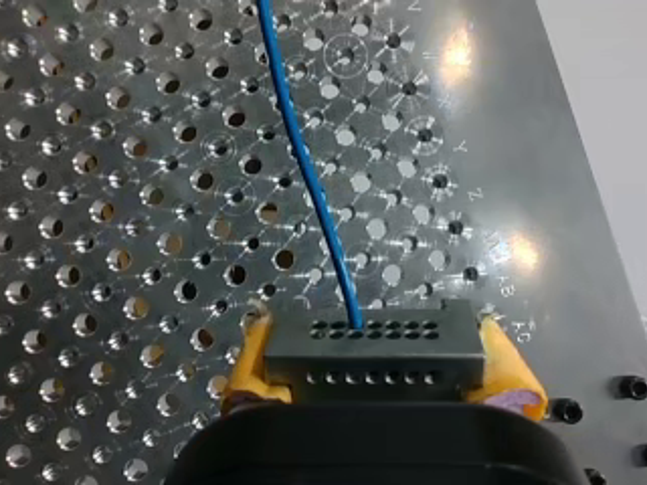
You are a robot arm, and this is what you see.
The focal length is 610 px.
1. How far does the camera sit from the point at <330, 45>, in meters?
0.247 m
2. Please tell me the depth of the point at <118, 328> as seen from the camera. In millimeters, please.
243 mm
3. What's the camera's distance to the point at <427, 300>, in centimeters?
24.4 cm
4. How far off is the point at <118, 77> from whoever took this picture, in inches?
9.7 in
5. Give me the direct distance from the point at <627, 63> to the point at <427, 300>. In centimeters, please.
13.9 cm
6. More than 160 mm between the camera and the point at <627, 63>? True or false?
true
